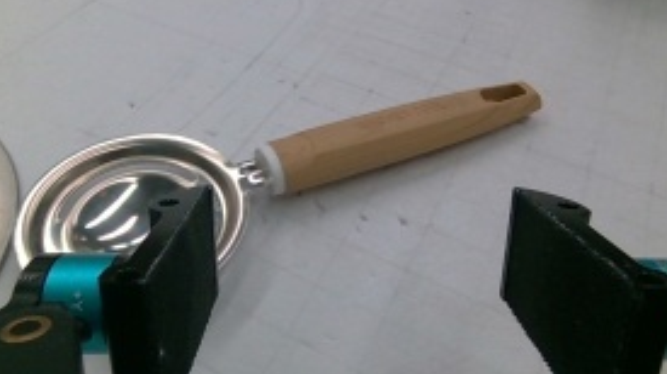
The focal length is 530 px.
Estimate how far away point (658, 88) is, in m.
0.25
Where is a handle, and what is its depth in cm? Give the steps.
Location: (362, 144)
Endpoints: (392, 110), (406, 159)
Size in pixels = √((406 - 392)² + (159 - 110)²) = 51 px
Physical size ≈ 1.9 cm
Distance = focal length · physical size / size in pixels = 530 · 1.9 / 51 = 19.7 cm
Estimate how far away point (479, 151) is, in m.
0.21
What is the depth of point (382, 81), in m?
0.24
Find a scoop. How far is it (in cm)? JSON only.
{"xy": [83, 212], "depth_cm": 17.7}
